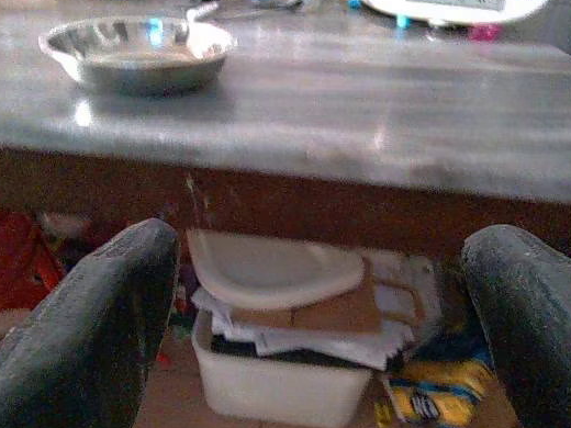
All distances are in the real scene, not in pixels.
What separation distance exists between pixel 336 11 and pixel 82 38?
376 mm

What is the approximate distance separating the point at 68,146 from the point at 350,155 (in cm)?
16.8

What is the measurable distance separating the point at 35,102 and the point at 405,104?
0.254m

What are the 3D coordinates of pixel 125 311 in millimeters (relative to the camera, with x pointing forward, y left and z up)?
(71, 26, -16)

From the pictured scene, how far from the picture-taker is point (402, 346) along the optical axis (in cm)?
70.9

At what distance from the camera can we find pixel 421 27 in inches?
22.14

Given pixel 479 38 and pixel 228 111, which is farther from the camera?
pixel 479 38

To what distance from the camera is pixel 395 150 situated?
0.259 m

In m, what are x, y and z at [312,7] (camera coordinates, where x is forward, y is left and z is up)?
(0.619, -0.037, 0.290)

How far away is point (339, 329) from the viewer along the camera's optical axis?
717 millimetres

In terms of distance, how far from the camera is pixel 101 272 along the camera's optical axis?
7.2 cm

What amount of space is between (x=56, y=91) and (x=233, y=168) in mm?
146

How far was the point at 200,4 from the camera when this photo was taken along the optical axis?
0.595 m

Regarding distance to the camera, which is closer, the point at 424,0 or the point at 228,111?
the point at 228,111

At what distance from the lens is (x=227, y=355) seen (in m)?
0.727

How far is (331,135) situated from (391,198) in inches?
2.09

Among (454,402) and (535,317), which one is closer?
(535,317)

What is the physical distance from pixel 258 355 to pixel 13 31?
0.545 metres

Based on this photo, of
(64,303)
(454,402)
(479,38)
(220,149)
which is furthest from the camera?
(454,402)

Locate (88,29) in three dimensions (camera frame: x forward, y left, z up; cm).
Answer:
(35.0, 15.6, 14.7)

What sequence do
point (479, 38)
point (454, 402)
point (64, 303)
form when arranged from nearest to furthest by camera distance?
point (64, 303) < point (479, 38) < point (454, 402)

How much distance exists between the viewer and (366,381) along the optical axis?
736 mm

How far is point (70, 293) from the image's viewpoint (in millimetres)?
67
